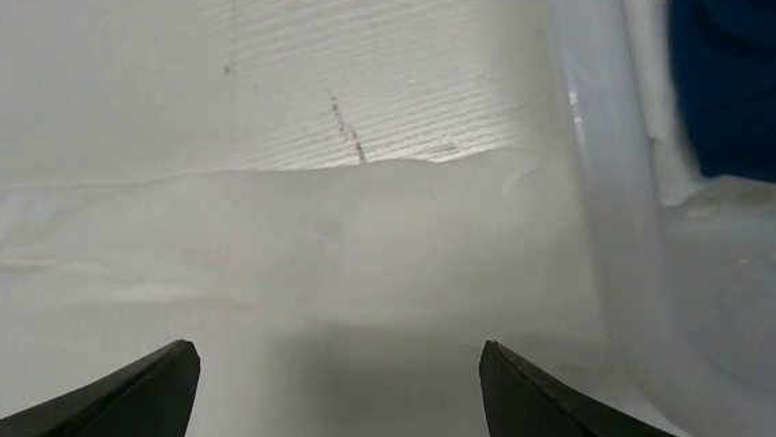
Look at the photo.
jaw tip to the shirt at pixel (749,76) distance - 12.0 cm
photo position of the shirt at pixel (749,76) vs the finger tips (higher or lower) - higher
